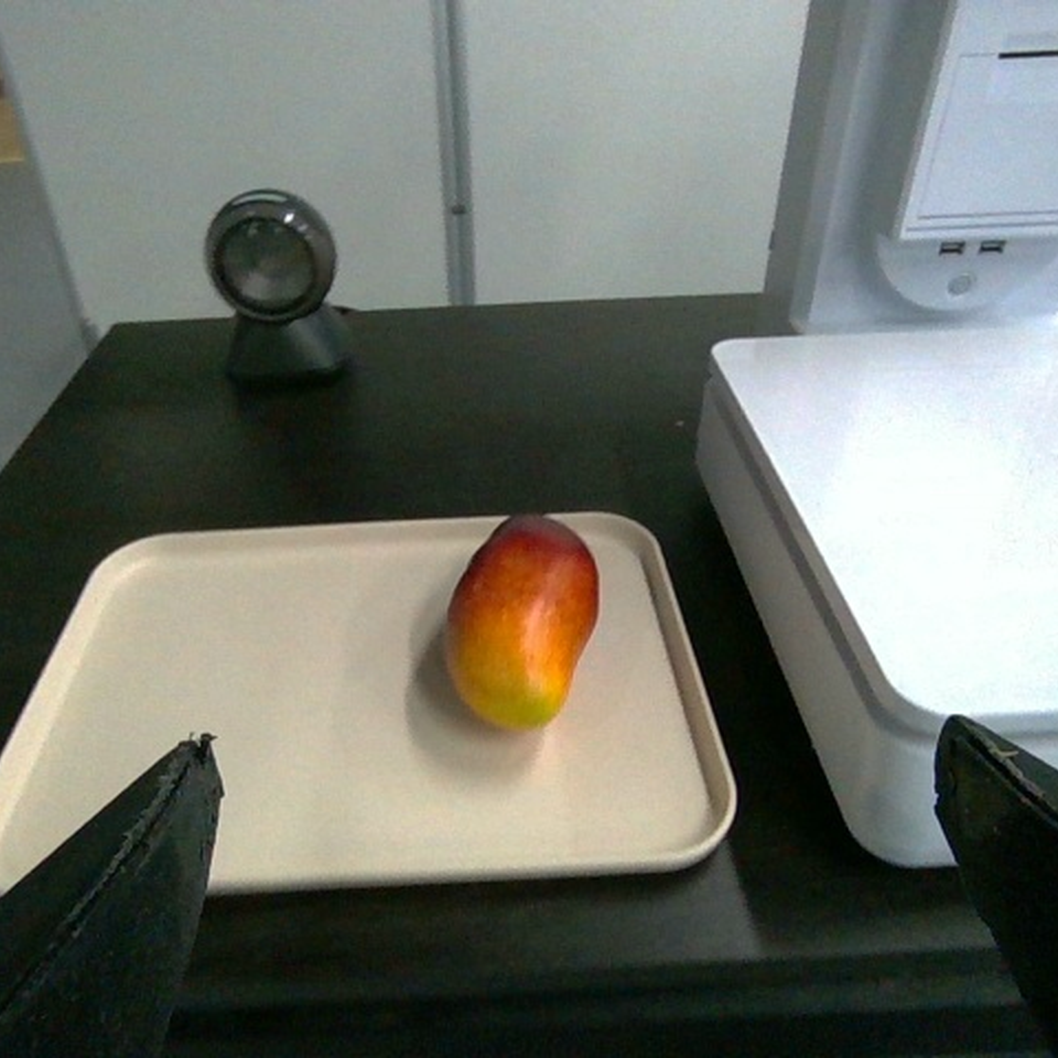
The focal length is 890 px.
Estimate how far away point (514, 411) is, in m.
0.625
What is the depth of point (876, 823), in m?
0.311
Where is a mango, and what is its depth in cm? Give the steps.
Location: (523, 611)
Endpoints: (452, 594), (583, 645)
Size in pixels = √((583 - 452)² + (645 - 594)²) = 141 px
True size ≈ 6.2 cm
Depth = focal length × true size / size in pixels = 890 × 6.2 / 141 = 39.1 cm
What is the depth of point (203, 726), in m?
0.401
